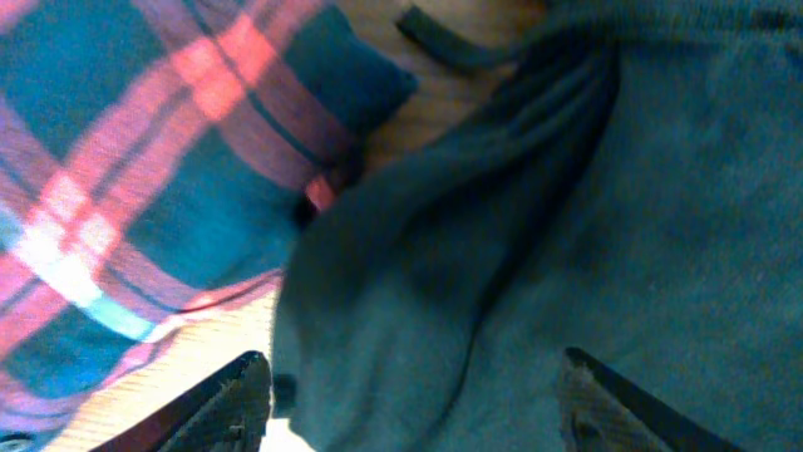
what's the forward distance to the dark cloth near (565, 226) from the fingertips along the gripper's axis
I need it in m.
0.034
what's the forward distance to the plaid cloth near (139, 188) from the fingertips along the gripper's axis
I need it in m.
0.052
Horizontal alignment with the plaid cloth near (139, 188) requires moving which way, left or right?
left
left shift needed to align gripper with the dark cloth near (565, 226)?
no
